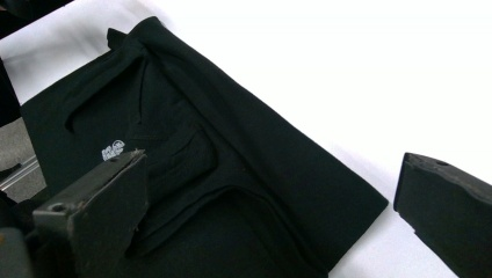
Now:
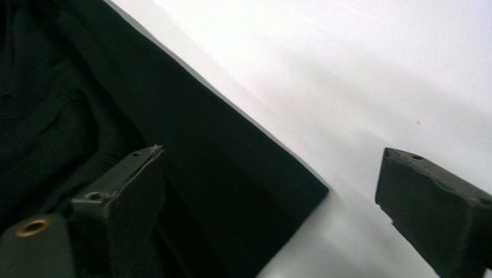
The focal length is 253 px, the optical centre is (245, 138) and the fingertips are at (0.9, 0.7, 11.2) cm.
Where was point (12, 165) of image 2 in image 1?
[164, 171]
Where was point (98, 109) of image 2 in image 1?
[215, 137]
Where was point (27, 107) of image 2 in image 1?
[161, 132]
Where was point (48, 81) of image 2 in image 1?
[172, 114]
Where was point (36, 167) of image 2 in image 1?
[180, 175]
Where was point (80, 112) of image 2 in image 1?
[205, 138]
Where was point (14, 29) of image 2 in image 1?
[146, 76]
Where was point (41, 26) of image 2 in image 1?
[162, 74]
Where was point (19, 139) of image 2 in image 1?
[165, 154]
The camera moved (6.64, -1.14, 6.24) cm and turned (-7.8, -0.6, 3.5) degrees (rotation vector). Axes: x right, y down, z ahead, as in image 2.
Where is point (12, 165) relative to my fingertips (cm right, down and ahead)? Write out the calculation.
Match in image 1: (164, 171)
Lens distortion: small
Corrected for the turn = (164, 171) rotated by (7.8, 0.6, -3.5) degrees = (169, 141)
Parallax in x = 169 − 12 = 157 px
Pixels from centre = 169 − 245 = -76 px
Depth = (focal length × move right − pixels from centre × move ahead) / parallax = (253 × 6.64 − (-76) × 6.24) / 157 = (1679.92 − (-474.24)) / 157 = 2154.16 / 157 = 13.7 cm
Right of the camera ≈ -12.8 cm
Down from the camera ≈ 1.4 cm
Offset = (right, down, depth) − fingertips = (-12.8, 1.4, 13.7) − (0.9, 0.7, 11.2) = (-13.7, 0.7, 2.5) cm
Would closing now pinch that exact spot? no
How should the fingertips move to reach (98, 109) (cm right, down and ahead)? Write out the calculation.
Match in image 1: (215, 137)
Lens distortion: small
Corrected for the turn = (215, 137) rotated by (7.8, 0.6, -3.5) degrees = (216, 104)
Parallax in x = 216 − 98 = 118 px
Pixels from centre = 216 − 245 = -29 px
Depth = (focal length × move right − pixels from centre × move ahead) / parallax = (253 × 6.64 − (-29) × 6.24) / 118 = (1679.92 − (-180.96)) / 118 = 1860.88 / 118 = 15.8 cm
Right of the camera = (x − centre x) × depth / focal length = (98 − 245) × 15.8 / 253 = -9.2 cm
Down from the camera = (y − centre y) × depth / focal length = (109 − 138) × 15.8 / 253 = -1.8 cm
Offset = (right, down, depth) − fingertips = (-9.2, -1.8, 15.8) − (0.9, 0.7, 11.2) = (-10.1, -2.5, 4.6) cm
Would closing now pinch that exact spot? no
